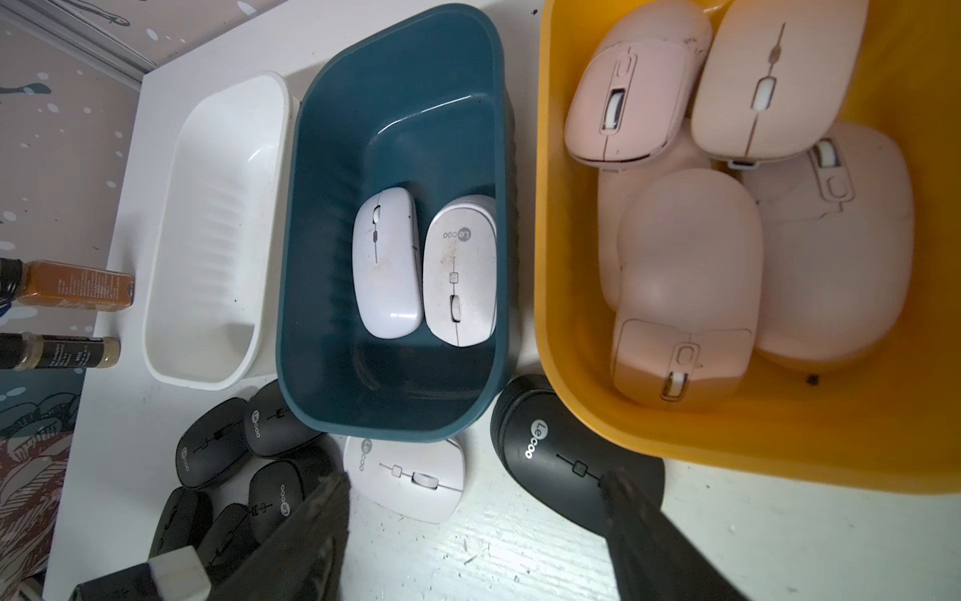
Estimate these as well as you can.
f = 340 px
does the teal box at (322,172) fall within 60 centimeters of gripper tips
(yes/no)
=> Yes
How much reach is still needed along the approach axis to get level with the lone black mouse at (552,447)? I need it in cm. Tell me briefly.
=> Roughly 6.6 centimeters ahead of the tips.
What's the distance between the gripper's fingertips and the yellow box at (571,406)? I need it in cm. Tell me briefly.
=> 6.6 centimeters away.
What is the lateral distance, with direction, from the gripper tips to the lone black mouse at (552,447)? I need it in cm. Tell me briefly.
=> It comes to 3.9 centimeters right.
What forward advance puts the fingertips level with the white mouse at (411,476)? I need it in cm. Tell me briefly.
=> 8.4 centimeters in the pointing direction.
If I'm looking through this camera, how far away is the white box at (209,235)? I need it in cm. Tell me briefly.
=> Depth: 34.6 centimeters.
